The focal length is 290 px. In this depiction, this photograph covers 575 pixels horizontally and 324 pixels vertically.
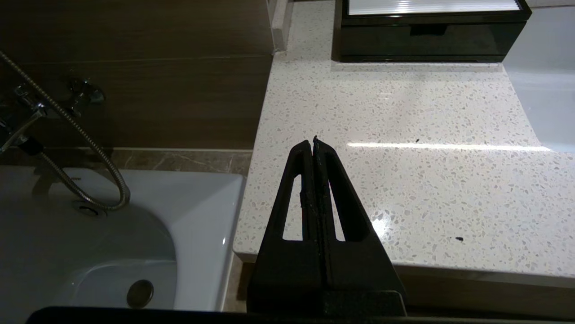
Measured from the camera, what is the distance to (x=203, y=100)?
566mm

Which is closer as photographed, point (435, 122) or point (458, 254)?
point (458, 254)

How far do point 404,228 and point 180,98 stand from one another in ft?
1.559

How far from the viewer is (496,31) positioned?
0.357 m

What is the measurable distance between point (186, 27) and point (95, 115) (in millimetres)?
337

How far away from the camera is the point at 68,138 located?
0.701 meters

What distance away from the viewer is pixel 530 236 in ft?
0.856

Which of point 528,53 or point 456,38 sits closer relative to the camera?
point 456,38

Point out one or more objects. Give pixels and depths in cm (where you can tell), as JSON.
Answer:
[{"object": "metal shower hose", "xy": [98, 150]}, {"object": "white bathtub", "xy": [90, 252]}, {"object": "counter", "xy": [404, 180], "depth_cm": 30.7}]

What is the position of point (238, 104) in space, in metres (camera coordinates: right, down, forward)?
(-0.099, -0.115, 0.566)

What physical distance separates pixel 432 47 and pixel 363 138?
16.7 centimetres

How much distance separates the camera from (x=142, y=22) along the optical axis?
1.475 feet

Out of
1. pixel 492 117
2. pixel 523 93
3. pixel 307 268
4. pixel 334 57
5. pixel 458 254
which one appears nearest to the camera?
pixel 307 268

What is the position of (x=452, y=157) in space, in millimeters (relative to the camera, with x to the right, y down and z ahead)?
(177, -7, 315)

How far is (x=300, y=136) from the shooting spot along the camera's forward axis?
0.354 metres

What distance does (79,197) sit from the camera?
1.972 ft

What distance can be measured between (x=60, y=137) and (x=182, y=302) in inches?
20.73

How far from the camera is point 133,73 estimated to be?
0.528 meters
